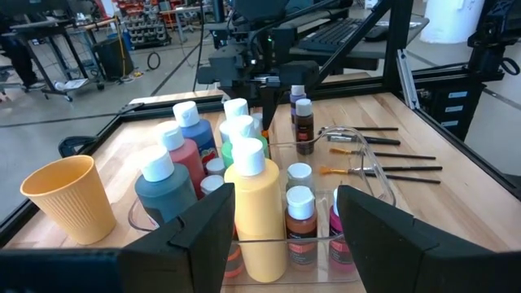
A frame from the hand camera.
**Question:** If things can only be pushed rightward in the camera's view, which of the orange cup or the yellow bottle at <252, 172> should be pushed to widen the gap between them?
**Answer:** the yellow bottle

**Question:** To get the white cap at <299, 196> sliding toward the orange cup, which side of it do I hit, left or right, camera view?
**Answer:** right

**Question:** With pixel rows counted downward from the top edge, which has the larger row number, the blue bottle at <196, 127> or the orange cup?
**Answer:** the orange cup

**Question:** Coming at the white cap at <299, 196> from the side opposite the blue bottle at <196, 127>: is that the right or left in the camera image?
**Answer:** right

